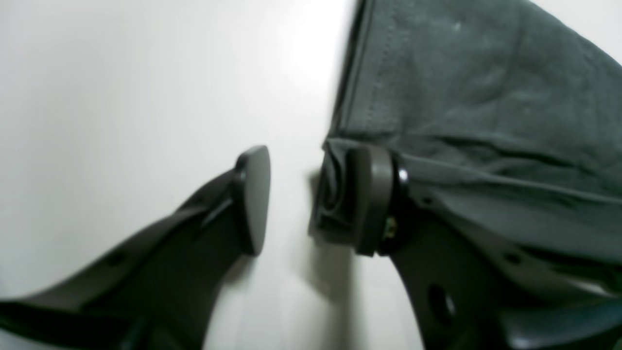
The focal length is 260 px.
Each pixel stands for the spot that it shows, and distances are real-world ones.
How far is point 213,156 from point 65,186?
0.210 feet

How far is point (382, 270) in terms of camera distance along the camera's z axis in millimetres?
138

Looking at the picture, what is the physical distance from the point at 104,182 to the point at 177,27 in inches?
3.07

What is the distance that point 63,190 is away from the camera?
0.115m

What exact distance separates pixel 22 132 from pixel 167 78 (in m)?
0.065

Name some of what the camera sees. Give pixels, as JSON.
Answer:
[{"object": "T-shirt", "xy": [461, 72]}]

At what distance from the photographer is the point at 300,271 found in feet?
0.435

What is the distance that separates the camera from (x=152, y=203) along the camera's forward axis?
12.2 cm

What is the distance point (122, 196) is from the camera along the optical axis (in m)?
0.119

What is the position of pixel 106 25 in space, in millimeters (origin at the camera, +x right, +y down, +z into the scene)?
(-94, -68, 116)

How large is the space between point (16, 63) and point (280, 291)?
0.157 m

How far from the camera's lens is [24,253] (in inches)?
4.46

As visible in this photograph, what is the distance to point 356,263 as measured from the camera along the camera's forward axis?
136mm

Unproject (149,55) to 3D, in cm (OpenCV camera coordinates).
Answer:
(-7.6, -5.6, 11.9)

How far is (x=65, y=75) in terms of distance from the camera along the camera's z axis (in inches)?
4.50
